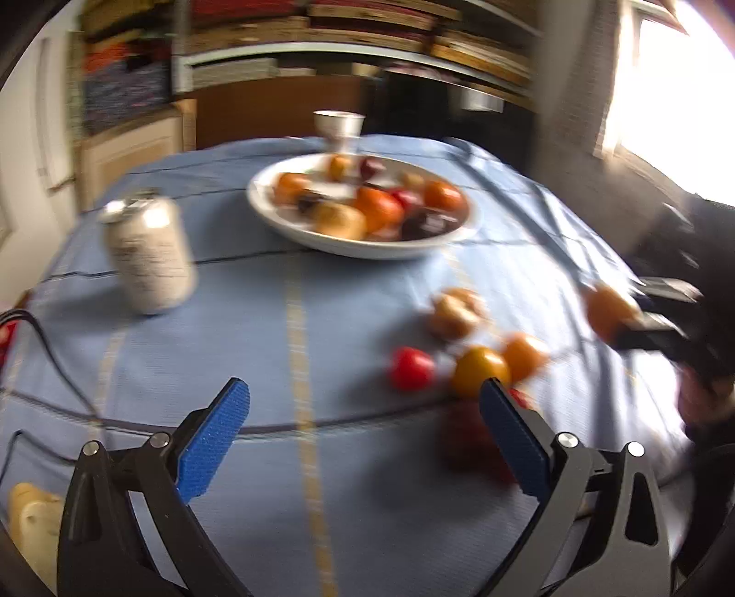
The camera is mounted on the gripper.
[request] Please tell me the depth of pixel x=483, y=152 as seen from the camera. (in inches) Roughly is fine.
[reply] ~23in
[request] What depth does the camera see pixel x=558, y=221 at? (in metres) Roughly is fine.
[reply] ~0.39m
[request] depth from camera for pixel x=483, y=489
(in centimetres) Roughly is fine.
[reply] ~13cm
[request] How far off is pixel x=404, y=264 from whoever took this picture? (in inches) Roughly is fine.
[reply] ~10in
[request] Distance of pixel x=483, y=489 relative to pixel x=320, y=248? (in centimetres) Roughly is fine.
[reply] ~21cm
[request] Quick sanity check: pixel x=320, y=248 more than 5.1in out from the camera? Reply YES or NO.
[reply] YES
